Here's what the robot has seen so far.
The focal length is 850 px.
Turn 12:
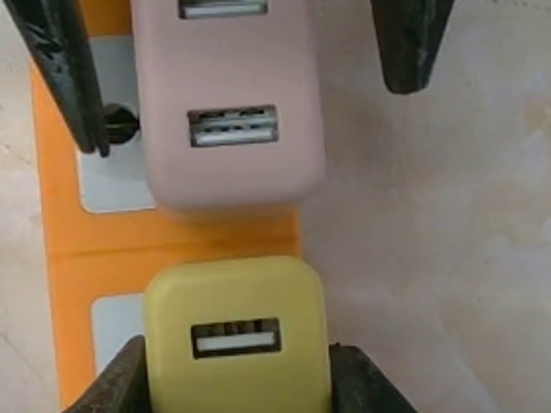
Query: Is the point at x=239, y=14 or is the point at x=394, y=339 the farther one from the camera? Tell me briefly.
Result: I think the point at x=394, y=339.
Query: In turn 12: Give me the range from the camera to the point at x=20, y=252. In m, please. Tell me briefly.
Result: I'd say 0.194 m.
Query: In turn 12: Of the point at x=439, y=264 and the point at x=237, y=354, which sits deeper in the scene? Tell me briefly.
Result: The point at x=439, y=264 lies farther out.
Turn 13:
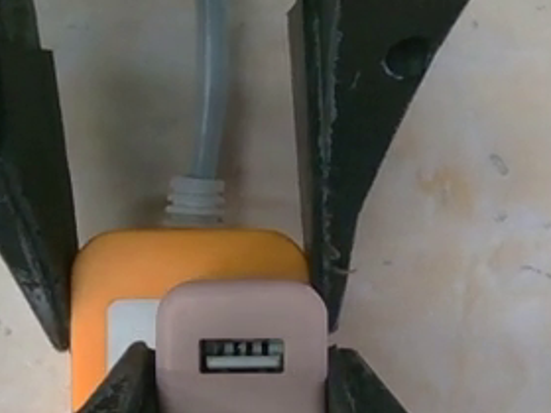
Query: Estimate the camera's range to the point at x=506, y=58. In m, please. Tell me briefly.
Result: Its depth is about 0.213 m.
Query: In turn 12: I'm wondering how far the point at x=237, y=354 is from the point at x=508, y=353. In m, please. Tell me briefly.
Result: Looks like 0.103 m.
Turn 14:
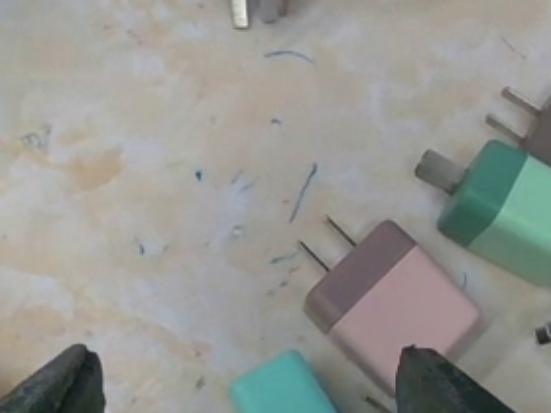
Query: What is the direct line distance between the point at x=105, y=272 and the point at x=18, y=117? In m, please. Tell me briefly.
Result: Roughly 0.069 m.
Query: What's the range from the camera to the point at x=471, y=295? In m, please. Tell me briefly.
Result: About 0.302 m from the camera.
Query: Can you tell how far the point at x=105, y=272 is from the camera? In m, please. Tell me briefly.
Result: Estimated at 0.305 m.
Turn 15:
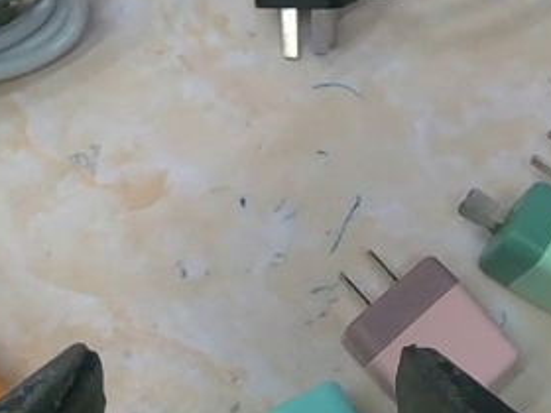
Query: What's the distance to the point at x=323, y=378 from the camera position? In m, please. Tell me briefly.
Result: Estimated at 0.299 m.
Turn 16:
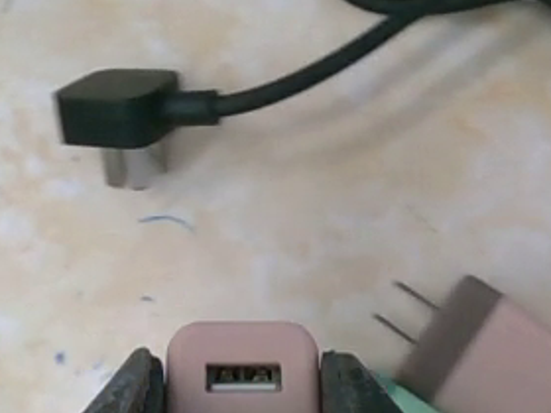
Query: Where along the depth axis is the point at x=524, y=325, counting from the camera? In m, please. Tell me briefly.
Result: It's 0.251 m away.
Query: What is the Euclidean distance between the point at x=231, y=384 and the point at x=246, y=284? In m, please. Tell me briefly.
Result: Approximately 0.157 m.
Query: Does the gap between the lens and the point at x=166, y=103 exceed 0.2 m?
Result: Yes.
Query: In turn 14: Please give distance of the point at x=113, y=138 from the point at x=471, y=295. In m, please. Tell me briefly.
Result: The distance is about 0.143 m.
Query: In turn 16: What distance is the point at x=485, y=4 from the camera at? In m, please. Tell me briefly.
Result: Estimated at 0.296 m.
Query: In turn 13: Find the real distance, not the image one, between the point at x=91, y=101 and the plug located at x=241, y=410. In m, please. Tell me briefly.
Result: I'd say 0.107 m.
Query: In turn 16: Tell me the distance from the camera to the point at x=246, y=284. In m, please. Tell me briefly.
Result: It's 0.288 m away.
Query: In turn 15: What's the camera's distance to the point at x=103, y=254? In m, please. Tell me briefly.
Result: I'd say 0.313 m.
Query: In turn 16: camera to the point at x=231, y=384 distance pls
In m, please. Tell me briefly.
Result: Close to 0.130 m.
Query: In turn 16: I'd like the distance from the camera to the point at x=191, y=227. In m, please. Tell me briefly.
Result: 0.294 m or so.
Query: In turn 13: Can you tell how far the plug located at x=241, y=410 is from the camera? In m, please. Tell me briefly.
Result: That's 0.123 m.
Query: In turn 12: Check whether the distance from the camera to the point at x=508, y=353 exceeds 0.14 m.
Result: Yes.
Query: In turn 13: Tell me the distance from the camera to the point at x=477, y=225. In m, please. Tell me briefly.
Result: The camera is 0.209 m from the point at x=477, y=225.
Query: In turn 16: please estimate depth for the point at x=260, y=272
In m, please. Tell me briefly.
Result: Depth: 0.288 m.
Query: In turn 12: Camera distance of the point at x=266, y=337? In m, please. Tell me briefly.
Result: 0.119 m from the camera.
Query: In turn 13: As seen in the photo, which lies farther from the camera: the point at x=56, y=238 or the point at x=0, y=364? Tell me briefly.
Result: The point at x=0, y=364 is more distant.
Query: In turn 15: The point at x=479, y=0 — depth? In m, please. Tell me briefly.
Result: The depth is 0.346 m.
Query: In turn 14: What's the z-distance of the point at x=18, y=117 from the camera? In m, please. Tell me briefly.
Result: That's 0.322 m.
